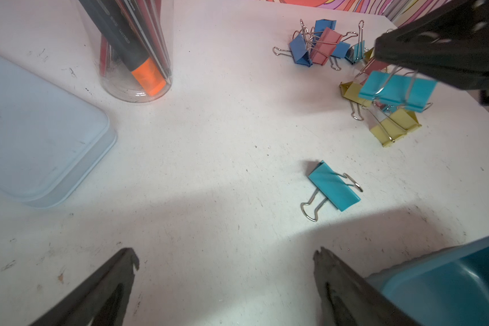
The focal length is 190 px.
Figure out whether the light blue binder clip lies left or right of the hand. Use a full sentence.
To line up with the light blue binder clip, the gripper must shift right.
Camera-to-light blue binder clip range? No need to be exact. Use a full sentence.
The z-distance from the camera to the light blue binder clip is 7 inches.
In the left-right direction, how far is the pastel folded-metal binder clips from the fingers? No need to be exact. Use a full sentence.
Relative to the jaws, the side-to-side position of the pastel folded-metal binder clips is 7 inches right.
